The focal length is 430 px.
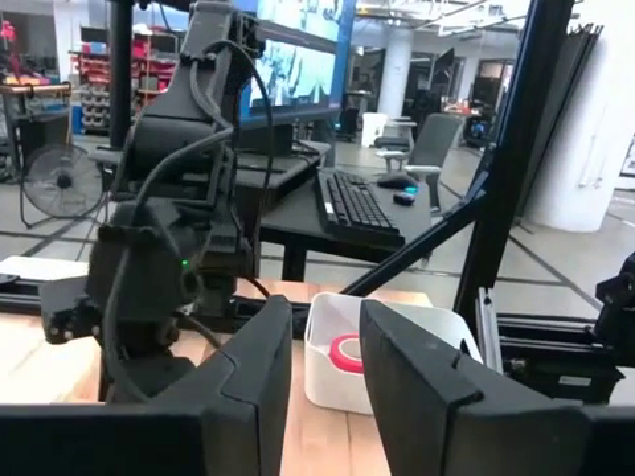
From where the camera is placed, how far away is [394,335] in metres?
0.09

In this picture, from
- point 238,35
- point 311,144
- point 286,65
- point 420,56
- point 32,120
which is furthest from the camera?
point 420,56

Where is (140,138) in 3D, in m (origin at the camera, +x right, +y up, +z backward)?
(-0.133, 0.075, -0.313)

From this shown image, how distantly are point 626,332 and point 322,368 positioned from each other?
47.8 centimetres

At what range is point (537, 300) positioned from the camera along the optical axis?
9.087ft

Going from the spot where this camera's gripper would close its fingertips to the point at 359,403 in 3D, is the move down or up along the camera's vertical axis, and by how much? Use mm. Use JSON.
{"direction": "down", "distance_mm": 168}

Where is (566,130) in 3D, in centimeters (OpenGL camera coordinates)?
(219.4, 95.3, -392.8)

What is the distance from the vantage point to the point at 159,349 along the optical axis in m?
0.33

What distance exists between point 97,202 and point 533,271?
328.5 centimetres

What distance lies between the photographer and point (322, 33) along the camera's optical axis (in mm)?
938

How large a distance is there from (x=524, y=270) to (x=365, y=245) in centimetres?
274.8

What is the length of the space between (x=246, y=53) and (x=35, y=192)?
3.30 m

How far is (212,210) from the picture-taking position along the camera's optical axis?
1.043ft

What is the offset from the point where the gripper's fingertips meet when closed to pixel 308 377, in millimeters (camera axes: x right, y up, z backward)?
(-13, -141, -383)

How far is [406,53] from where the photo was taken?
15.088 ft

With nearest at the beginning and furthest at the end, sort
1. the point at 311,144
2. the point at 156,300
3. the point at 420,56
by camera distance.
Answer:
1. the point at 156,300
2. the point at 311,144
3. the point at 420,56

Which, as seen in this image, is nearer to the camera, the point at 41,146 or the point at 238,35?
the point at 238,35

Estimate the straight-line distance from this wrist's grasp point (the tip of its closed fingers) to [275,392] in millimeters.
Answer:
38

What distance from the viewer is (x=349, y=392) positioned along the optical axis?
0.48m

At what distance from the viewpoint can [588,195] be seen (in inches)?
156.37

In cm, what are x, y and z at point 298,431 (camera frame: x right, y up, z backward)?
(-2.1, -20.9, -45.7)

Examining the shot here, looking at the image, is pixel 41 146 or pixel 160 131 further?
pixel 41 146

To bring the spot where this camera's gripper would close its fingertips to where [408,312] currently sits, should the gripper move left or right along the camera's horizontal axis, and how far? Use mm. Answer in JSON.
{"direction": "right", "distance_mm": 119}

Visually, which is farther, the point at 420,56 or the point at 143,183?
the point at 420,56

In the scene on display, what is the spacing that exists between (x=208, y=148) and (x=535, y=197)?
450.8 cm

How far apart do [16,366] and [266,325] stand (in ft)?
1.79

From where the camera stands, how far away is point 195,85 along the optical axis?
35.7 centimetres
